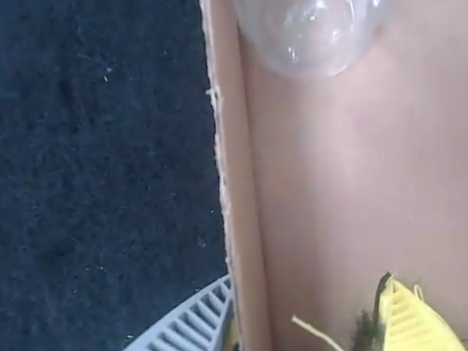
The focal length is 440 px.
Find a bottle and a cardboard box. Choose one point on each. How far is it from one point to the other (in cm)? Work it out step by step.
Bottle: at (309, 35), depth: about 14.5 cm
Cardboard box: at (452, 165), depth: about 14.8 cm
Offset across the image: about 6.3 cm
Depth offset = 14.8 - 14.5 = 0.3 cm
Distance = sqrt(offset across the image^2 + depth offset^2) = sqrt(6.3^2 + 0.3^2) = 6.3 cm
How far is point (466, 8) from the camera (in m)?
0.145
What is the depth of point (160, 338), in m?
0.098
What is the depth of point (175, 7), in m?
0.144
